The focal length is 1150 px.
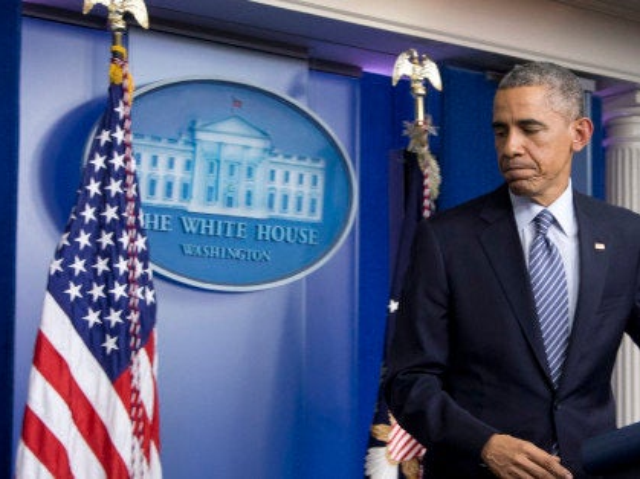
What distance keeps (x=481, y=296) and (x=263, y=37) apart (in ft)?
9.44

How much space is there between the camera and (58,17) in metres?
4.29

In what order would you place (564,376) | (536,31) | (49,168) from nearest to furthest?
(564,376) < (49,168) < (536,31)

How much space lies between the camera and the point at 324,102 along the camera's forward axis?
5.08 m

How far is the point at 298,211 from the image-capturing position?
15.7ft

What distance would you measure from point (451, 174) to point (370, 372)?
0.96 m

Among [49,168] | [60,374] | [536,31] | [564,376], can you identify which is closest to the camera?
[564,376]

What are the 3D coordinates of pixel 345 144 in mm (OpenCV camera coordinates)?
(116, -426, 5113)

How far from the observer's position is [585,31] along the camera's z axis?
5.31 m

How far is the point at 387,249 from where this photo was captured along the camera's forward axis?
5.27 metres

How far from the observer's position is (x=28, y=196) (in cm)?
421

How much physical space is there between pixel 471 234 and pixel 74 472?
1.79 metres

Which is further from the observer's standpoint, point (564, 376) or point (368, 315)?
point (368, 315)

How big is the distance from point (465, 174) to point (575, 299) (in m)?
2.99

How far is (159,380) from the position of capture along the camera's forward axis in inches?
171

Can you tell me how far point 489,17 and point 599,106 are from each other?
3.32ft

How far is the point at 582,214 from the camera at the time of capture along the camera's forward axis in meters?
2.19

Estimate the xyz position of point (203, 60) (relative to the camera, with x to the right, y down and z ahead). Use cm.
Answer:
(-46, -71, 459)

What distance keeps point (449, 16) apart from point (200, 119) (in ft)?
3.88

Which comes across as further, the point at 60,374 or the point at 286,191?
the point at 286,191

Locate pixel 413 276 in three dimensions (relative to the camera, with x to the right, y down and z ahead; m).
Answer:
(0.17, 0.07, 2.15)

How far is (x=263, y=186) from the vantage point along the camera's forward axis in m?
4.69
